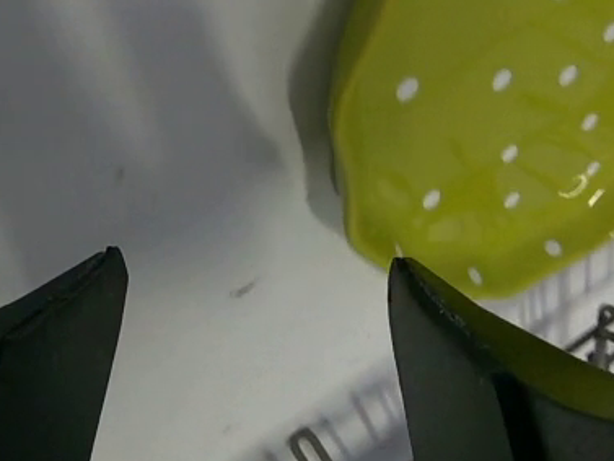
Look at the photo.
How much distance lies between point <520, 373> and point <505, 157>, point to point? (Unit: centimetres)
Looks like 16.6 centimetres.

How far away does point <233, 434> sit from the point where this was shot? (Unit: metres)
It's roughly 0.274 metres from the lens.

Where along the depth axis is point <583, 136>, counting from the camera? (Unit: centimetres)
Approximately 25.1 centimetres.

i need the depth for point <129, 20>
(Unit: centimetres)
Looks like 14.7 centimetres.

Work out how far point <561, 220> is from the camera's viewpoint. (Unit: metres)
About 0.275 metres from the camera.

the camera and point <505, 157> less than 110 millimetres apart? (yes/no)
No.

